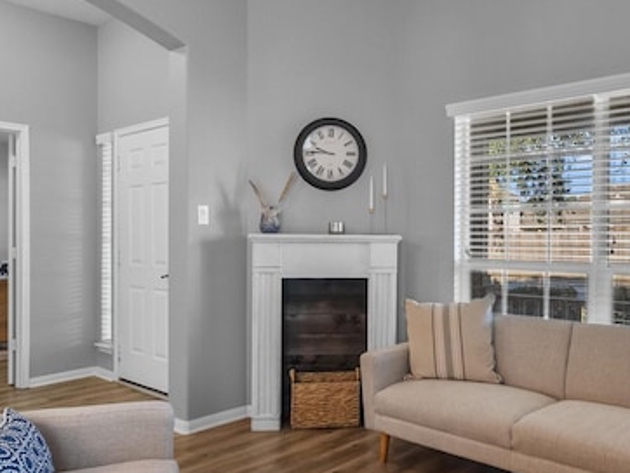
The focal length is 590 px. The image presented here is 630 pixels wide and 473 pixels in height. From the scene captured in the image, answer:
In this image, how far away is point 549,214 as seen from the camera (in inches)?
138

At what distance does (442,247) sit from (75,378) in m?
3.57

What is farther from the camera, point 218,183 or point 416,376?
point 218,183

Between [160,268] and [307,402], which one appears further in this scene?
[160,268]

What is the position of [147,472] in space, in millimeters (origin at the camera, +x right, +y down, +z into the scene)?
(-572, 816, 2091)

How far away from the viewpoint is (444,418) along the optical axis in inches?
113

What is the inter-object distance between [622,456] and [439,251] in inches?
76.0

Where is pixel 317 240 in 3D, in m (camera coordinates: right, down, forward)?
(0.03, 0.03, 3.98)

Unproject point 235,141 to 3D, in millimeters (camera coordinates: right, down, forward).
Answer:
(-539, -662, 4205)

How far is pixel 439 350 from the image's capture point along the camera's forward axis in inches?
130

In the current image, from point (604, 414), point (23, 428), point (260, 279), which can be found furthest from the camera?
point (260, 279)

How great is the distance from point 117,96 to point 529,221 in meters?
3.77

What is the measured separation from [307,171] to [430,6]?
144cm

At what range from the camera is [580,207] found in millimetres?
3345

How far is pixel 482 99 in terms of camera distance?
374 cm

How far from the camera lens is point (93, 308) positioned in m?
5.63

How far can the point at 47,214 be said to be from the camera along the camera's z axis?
532 cm

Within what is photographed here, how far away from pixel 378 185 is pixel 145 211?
2024mm

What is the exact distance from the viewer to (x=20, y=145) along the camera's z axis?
206 inches

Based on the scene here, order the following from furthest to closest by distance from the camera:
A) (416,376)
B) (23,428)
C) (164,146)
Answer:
1. (164,146)
2. (416,376)
3. (23,428)

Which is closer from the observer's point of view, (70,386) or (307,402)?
(307,402)

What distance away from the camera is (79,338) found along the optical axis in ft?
18.2

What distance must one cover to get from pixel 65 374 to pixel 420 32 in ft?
13.7
